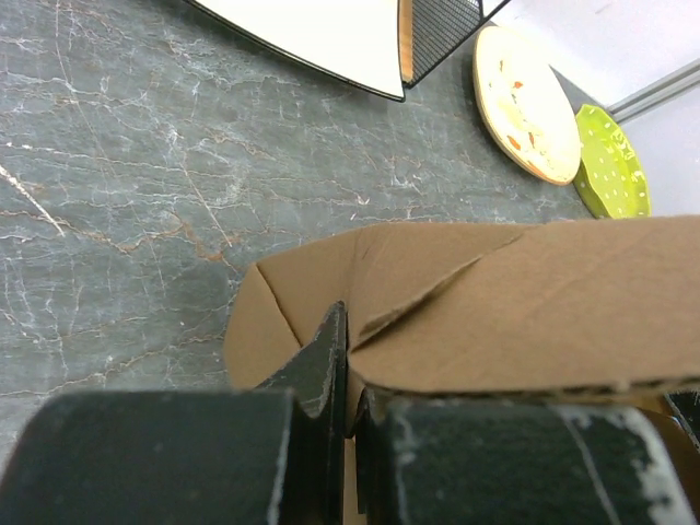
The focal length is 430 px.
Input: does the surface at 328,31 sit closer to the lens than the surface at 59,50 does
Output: No
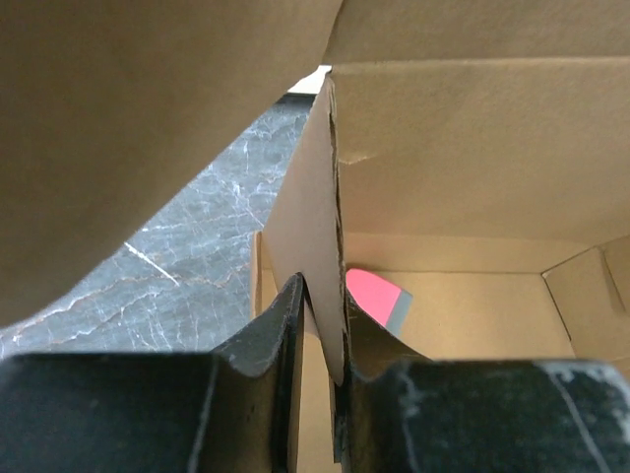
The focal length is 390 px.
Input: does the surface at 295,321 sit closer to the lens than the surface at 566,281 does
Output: Yes
